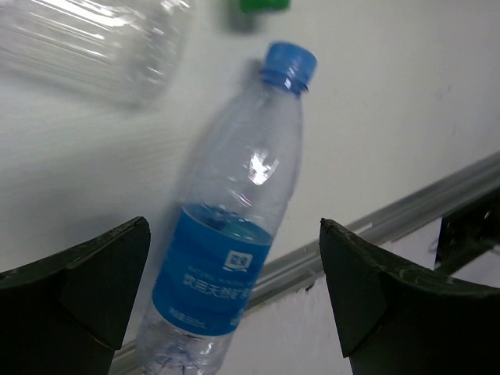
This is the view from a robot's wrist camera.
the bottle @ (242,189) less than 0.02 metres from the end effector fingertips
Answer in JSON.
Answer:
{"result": false}
